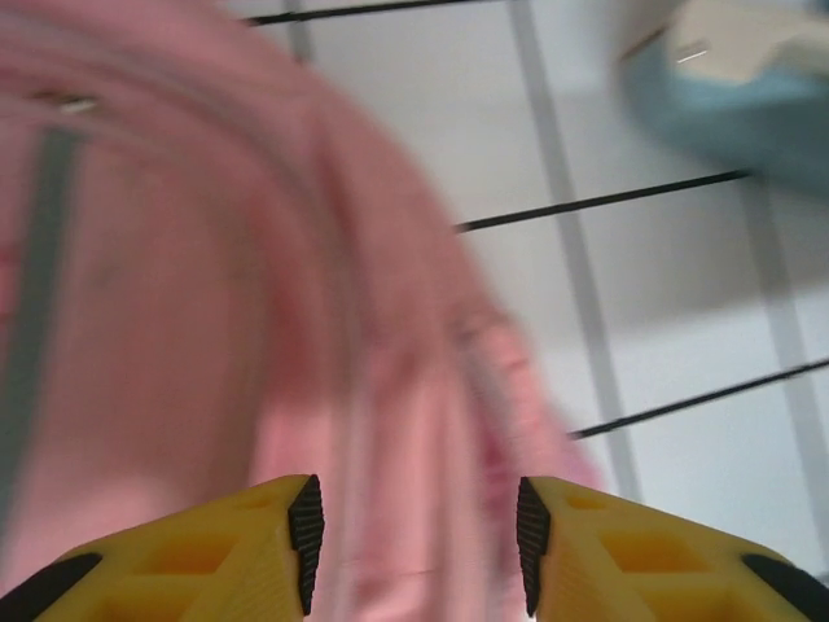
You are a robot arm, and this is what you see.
Prompt: How much left-right adjustment before the fingers are lined up with the large soft pink fabric backpack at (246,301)? (in cm)
Response: left 6.5

Prompt: Where along the depth axis is the large soft pink fabric backpack, counting from the camera? (in cm)
Response: 19.4

